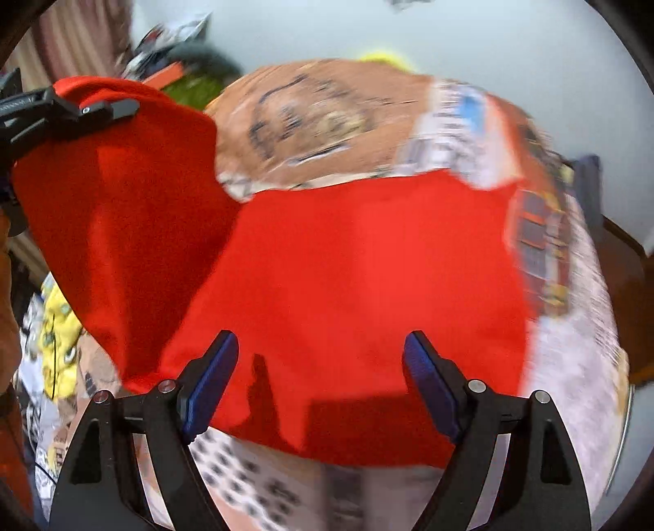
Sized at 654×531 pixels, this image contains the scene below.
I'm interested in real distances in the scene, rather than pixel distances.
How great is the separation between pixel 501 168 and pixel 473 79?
90.7cm

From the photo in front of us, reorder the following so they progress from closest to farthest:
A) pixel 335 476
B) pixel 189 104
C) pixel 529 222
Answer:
pixel 335 476 → pixel 529 222 → pixel 189 104

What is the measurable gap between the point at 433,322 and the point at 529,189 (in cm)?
31.9

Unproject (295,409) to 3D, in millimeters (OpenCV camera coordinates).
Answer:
(-15, 84, 135)

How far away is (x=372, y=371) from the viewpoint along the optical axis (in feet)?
0.452

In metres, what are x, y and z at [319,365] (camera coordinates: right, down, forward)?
(-0.001, 0.059, 0.147)

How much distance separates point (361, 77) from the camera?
402mm

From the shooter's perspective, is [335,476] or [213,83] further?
[213,83]

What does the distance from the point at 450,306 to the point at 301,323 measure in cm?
9.9

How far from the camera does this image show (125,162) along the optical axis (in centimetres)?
12.8

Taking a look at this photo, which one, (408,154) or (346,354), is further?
(408,154)

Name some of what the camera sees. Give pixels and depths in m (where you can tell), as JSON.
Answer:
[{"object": "bed", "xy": [572, 367]}, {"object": "red garment", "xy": [360, 294], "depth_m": 0.165}]

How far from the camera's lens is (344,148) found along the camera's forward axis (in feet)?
1.138

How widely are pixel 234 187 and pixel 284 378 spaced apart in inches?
14.36

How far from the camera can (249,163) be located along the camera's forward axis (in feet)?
1.333

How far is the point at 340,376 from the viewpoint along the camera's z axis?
0.141 m

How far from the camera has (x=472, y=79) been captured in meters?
0.706

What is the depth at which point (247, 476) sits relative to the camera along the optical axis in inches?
4.51
